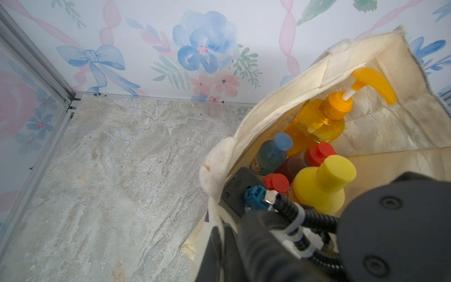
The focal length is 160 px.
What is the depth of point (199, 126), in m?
0.443
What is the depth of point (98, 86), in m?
0.455
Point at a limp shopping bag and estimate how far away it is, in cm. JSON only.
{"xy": [395, 138], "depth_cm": 22.8}
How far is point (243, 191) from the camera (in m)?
0.124
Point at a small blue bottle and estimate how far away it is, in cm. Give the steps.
Position in the image: (270, 158)
Endpoints: (261, 145), (280, 164)
Apparent size = √((280 − 261)² + (164 − 145)²) = 27 px
True size ≈ 4.6 cm
Depth = focal length × true size ÷ apparent size = 160 × 4.6 ÷ 27 = 27.3 cm
